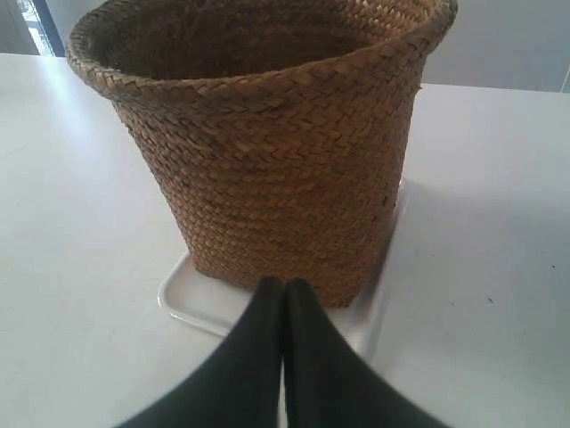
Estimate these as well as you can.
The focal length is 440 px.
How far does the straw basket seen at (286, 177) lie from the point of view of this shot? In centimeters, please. Roughly 27.5 cm.
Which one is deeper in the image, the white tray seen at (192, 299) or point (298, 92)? The white tray seen at (192, 299).
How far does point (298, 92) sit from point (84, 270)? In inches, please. roughly 13.3 in
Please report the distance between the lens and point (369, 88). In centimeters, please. It's about 24.1 cm away.
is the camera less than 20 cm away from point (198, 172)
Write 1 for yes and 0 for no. 0
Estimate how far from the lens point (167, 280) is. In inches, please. I'd estimate 16.8 in.
